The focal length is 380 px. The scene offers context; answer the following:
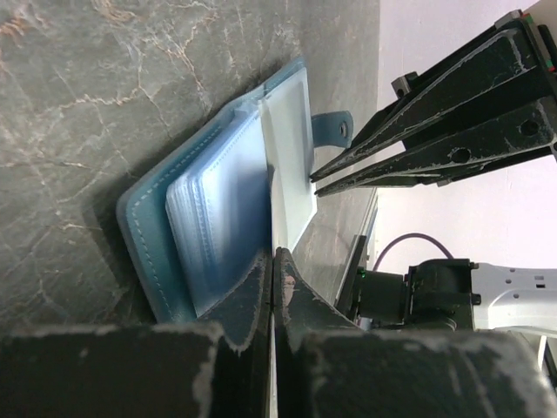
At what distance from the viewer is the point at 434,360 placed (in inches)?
1.26

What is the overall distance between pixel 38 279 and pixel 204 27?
99 mm

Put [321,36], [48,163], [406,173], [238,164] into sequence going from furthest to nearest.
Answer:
[321,36] > [406,173] > [238,164] > [48,163]

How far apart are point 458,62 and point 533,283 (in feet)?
1.048

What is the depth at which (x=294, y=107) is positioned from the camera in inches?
7.67

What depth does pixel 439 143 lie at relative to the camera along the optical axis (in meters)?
0.201

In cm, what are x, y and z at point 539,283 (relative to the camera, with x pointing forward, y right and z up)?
(40.2, 28.1, -8.0)

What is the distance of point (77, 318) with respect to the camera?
92mm

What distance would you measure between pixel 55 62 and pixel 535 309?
1.526ft

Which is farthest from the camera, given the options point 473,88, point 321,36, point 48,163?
point 321,36

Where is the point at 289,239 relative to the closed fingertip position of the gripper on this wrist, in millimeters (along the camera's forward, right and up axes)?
(56, 8, 2)

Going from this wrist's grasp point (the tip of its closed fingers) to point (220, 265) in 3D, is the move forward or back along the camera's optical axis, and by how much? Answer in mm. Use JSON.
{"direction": "back", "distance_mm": 22}

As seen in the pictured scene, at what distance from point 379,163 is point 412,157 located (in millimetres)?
18

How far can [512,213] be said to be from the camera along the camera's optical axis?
2.240 ft

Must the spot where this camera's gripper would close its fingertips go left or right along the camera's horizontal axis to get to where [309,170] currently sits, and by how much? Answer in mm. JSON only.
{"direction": "right", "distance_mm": 20}

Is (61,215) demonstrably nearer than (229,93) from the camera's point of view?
Yes

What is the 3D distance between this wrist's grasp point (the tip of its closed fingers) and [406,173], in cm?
10.6

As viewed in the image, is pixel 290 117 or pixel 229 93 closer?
pixel 229 93

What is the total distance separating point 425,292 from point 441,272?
33 mm

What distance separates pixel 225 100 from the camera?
0.152 metres

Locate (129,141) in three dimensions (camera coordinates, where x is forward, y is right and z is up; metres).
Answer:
(0.104, -0.041, 0.019)

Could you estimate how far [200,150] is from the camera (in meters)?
0.123

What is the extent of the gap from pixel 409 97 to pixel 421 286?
296mm

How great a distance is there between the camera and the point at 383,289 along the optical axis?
0.474 m

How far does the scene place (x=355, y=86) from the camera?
43.0cm

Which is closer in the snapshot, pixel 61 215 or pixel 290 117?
pixel 61 215

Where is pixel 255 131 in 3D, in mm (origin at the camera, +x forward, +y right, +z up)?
(148, -9, 31)
